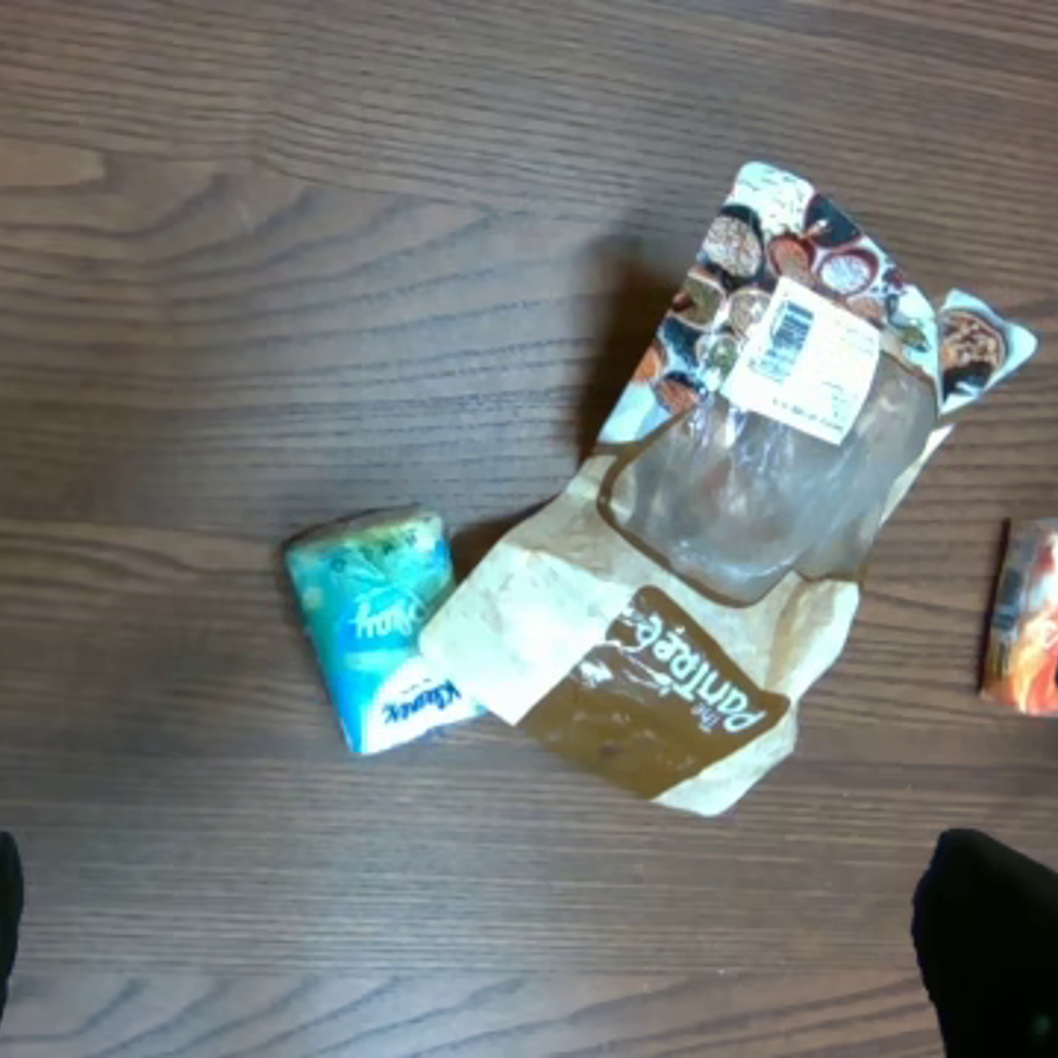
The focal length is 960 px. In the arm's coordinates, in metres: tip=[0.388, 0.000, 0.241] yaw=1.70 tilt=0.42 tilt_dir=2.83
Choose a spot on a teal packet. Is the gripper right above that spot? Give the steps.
Teal packet: pixel (374, 574)
Where the gripper would land: (330, 587)
Offset right in the picture ≈ 0.015 m
Offset up in the picture ≈ 0.004 m
Picture right, in the arm's axes = (cos(yaw), sin(yaw)) = (cos(1.70), sin(1.70)) = (-0.129, 0.992)
Picture up, in the arm's axes = (-sin(yaw), cos(yaw)) = (-0.992, -0.129)
Move = offset right × picture right + offset up × picture up = 0.015 × (-0.129, 0.992) + 0.004 × (-0.992, -0.129) = (-0.006, 0.014) m
New position = tip + move = (0.388, 0.000) + (-0.006, 0.014) = (0.382, 0.014) m
Distance to move = √((-0.006)² + 0.014²) = 0.015 m
Lined up (within 0.02 m)? 0.015 < 0.02, so yes
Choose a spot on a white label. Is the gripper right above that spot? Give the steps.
White label: pixel (797, 380)
Where the gripper would land: (330, 587)
Offset right in the picture ≈ 0.142 m
Offset up in the picture ≈ 0.067 m
Picture right, in the arm's axes = (cos(yaw), sin(yaw)) = (cos(1.70), sin(1.70)) = (-0.129, 0.992)
Picture up, in the arm's axes = (-sin(yaw), cos(yaw)) = (-0.992, -0.129)
Move = offset right × picture right + offset up × picture up = 0.142 × (-0.129, 0.992) + 0.067 × (-0.992, -0.129) = (-0.085, 0.132) m
New position = tip + move = (0.388, 0.000) + (-0.085, 0.132) = (0.303, 0.132) m
Distance to move = √((-0.085)² + 0.132²) = 0.157 m
Lined up (within 0.02 m)? 0.157 ≥ 0.02, so no
